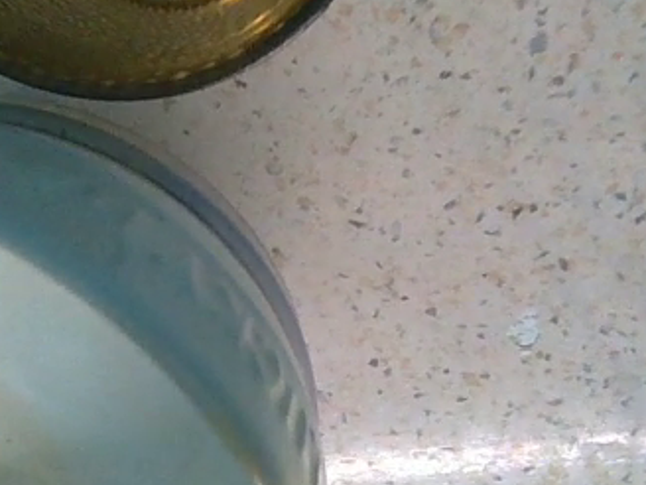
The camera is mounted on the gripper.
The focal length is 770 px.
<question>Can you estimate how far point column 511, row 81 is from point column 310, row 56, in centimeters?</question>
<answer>4.7 cm</answer>
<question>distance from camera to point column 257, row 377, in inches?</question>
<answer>3.9 in</answer>
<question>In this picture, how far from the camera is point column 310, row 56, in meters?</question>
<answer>0.179 m</answer>
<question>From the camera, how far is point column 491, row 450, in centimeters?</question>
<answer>20.9 cm</answer>
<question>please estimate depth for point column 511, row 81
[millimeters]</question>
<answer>184 mm</answer>
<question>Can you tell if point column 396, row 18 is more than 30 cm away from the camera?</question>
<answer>nope</answer>
